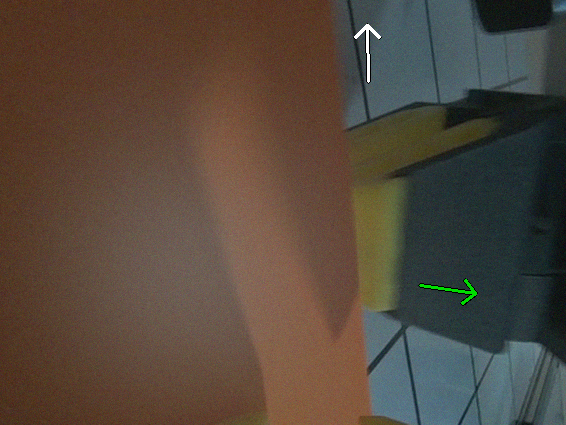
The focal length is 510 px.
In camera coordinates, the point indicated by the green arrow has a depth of 0.12 m.
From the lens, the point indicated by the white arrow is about 0.24 m away.
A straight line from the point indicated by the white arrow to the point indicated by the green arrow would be 0.16 m long.
